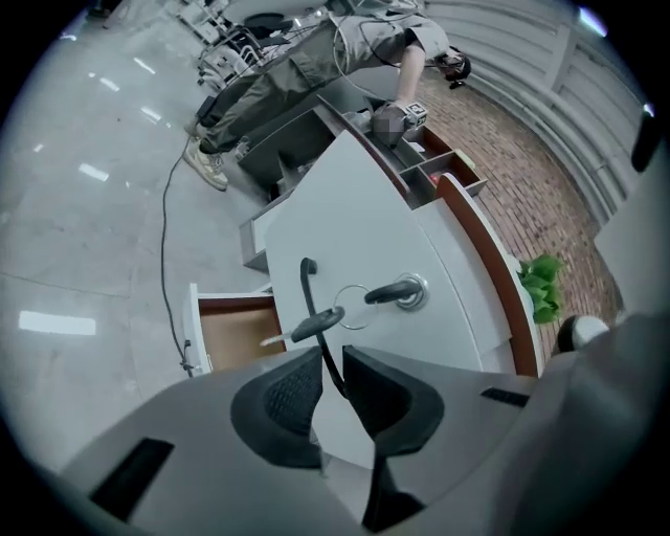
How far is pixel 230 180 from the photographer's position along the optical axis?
802 mm

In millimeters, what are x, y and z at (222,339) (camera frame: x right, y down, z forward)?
(-296, 190, 350)

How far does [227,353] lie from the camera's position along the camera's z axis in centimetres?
34.6

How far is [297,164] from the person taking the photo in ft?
3.739

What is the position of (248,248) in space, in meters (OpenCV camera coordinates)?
(-0.395, -0.092, 0.680)

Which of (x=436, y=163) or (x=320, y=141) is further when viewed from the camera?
(x=320, y=141)

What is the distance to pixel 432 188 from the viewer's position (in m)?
0.723

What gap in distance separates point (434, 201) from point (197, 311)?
52.5 cm

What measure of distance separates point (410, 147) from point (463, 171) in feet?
1.146

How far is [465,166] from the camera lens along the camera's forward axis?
66.8cm

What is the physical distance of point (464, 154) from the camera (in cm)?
67.3

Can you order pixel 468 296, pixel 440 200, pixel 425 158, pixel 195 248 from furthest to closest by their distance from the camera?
pixel 425 158 → pixel 195 248 → pixel 440 200 → pixel 468 296

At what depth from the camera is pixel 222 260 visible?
0.578 metres

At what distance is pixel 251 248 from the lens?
671mm

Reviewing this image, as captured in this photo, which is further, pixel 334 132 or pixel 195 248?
pixel 334 132

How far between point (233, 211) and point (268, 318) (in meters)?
0.616

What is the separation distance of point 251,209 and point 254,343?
0.824 m

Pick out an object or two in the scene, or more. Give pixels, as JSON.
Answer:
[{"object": "thin black handle", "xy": [307, 282]}, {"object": "key", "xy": [394, 293]}]
